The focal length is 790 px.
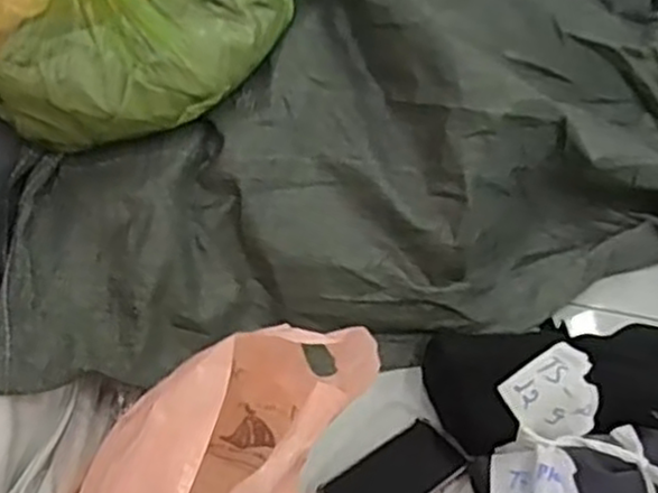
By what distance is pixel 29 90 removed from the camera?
79.6 cm

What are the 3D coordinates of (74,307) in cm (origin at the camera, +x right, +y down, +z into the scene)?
(-26.2, 6.2, 78.4)

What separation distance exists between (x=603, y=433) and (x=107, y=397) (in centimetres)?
54.2

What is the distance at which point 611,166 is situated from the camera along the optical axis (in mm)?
1091

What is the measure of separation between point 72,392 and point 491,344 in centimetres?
48.4

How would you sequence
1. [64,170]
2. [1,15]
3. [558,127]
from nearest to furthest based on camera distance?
[1,15]
[64,170]
[558,127]

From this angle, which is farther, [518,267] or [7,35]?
[518,267]

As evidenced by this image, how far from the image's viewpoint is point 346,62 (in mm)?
976

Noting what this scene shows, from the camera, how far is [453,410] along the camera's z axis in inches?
35.81

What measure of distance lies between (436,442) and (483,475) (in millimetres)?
69

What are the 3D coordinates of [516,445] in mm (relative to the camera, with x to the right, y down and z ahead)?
(200, 217, 873)

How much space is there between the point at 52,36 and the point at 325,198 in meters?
0.348

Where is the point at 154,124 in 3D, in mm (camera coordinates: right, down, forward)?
(-190, -130, 849)

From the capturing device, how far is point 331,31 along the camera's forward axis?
0.976m

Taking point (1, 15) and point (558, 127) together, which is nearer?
point (1, 15)

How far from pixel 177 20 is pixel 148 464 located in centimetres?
49.9

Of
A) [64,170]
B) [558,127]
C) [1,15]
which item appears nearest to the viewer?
[1,15]

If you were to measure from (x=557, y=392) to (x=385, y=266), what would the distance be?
237mm

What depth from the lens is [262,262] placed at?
91.8cm

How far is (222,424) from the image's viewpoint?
770mm

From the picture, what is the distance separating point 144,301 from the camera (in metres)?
0.823

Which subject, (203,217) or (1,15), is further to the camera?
(203,217)

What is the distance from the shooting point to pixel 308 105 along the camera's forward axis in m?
0.942
